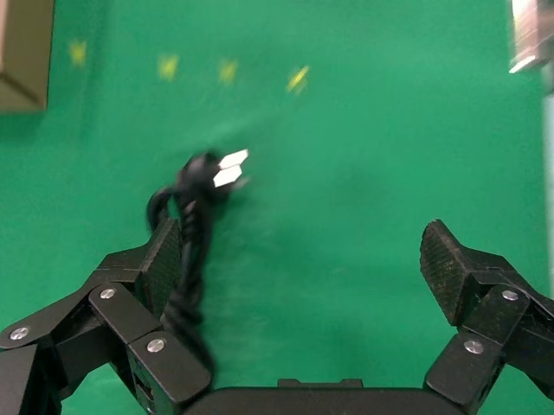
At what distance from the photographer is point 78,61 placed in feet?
0.85

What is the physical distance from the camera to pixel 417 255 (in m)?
0.23

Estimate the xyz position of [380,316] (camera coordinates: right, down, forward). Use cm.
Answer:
(6.1, 6.5, 22.1)

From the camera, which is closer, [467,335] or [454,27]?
[467,335]

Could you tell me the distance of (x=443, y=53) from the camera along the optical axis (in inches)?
9.60

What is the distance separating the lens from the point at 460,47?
0.800ft

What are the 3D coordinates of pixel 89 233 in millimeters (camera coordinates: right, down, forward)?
(-119, 17, 238)

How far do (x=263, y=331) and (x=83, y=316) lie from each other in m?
0.14

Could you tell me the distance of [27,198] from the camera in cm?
24.4

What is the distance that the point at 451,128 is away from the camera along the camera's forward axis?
0.774 ft

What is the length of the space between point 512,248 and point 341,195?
4.20 inches

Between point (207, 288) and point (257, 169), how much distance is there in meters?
0.08

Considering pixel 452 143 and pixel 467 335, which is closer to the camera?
pixel 467 335

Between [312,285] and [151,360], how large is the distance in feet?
0.51

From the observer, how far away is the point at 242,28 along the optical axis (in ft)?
0.84

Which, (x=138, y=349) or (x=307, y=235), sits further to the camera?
(x=307, y=235)

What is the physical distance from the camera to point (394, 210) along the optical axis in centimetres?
23.0
